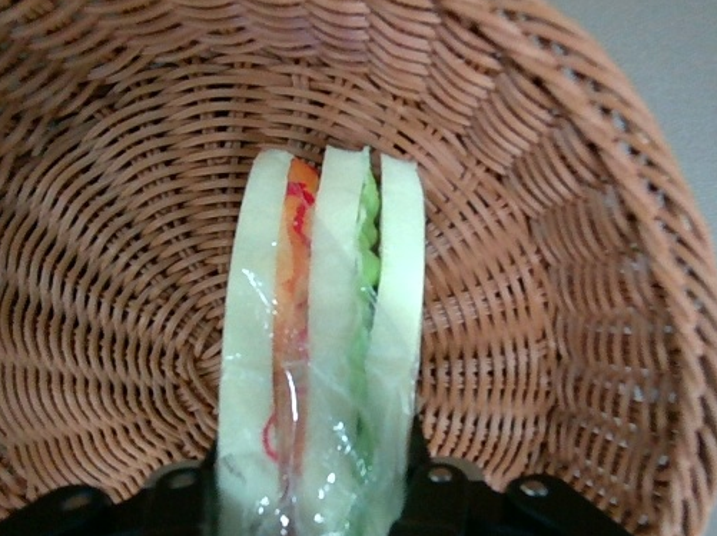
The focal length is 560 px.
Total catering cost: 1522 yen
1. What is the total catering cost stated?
1522 yen
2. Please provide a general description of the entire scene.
A sandwich in clear plastic wrapping, with pale bread and orange and green fillings, is positioned between two black gripper fingers. Behind it is a round, brown woven basket that fills most of the view. A plain grey surface is visible in the upper right corner.
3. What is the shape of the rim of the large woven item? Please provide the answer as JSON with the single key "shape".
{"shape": "round"}
4. Please estimate how far the sandwich seen at (324, 302) lies from the spot at pixel (99, 330). Answer in a sentence.
I get 10.9 centimetres.
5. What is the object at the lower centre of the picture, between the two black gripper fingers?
It is a sandwich in clear plastic wrapping.
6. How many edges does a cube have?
A cube has twelve edges.
7. Tell me the distance from the viewpoint to the sandwich seen at (324, 302). Tell me briefly.
About 14.7 centimetres.
